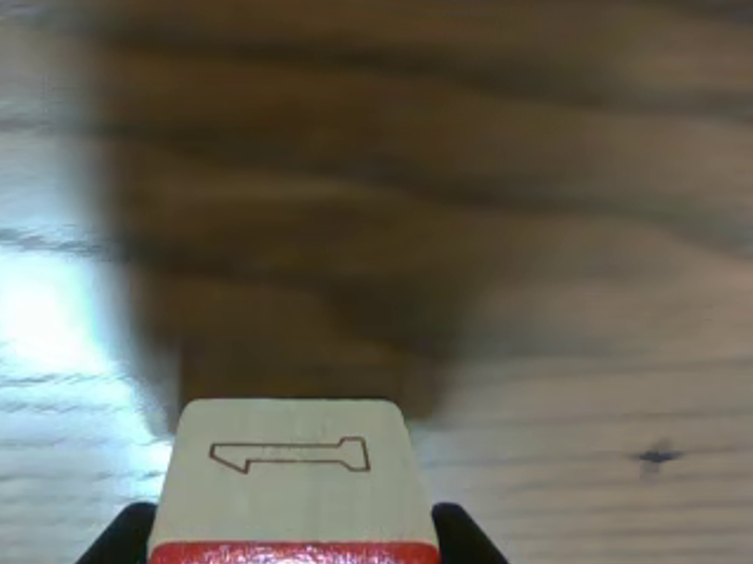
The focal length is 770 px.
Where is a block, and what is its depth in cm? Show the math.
Position in the image: (293, 541)
Opposite edges: (149, 547), (435, 547)
Size in the image = 435 - 149 = 286 px
Real size ≈ 2.8 cm
Depth = focal length * real size / size in the image = 770 * 2.8 / 286 = 7.5 cm
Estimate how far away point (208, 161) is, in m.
0.090
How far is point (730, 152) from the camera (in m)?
0.093
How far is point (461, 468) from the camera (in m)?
0.111
